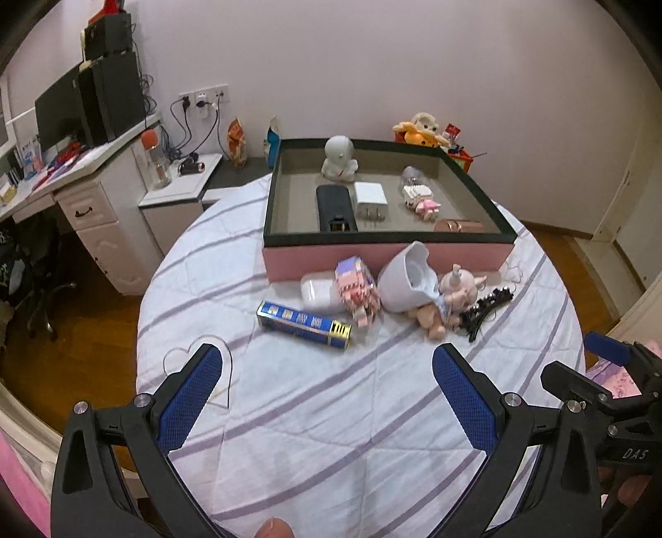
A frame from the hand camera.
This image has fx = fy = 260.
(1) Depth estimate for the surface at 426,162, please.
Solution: Roughly 39.4 cm.
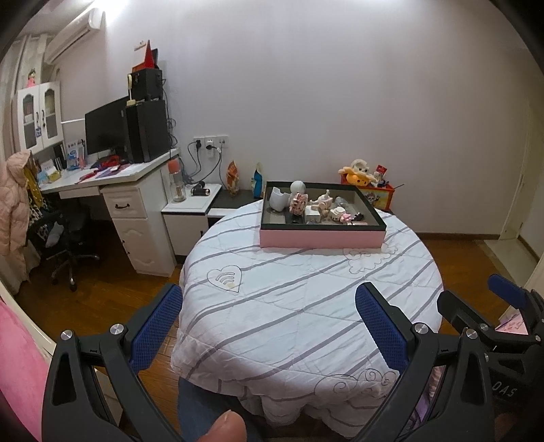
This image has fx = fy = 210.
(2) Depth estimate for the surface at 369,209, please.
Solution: Roughly 50.2 cm.
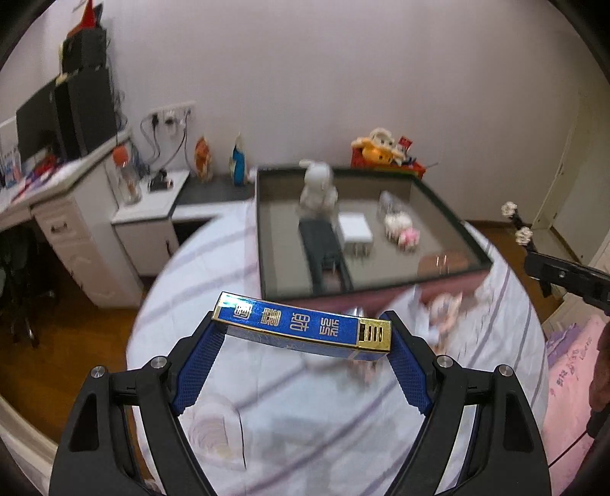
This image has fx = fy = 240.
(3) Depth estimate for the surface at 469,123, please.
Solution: Roughly 102.0 cm.
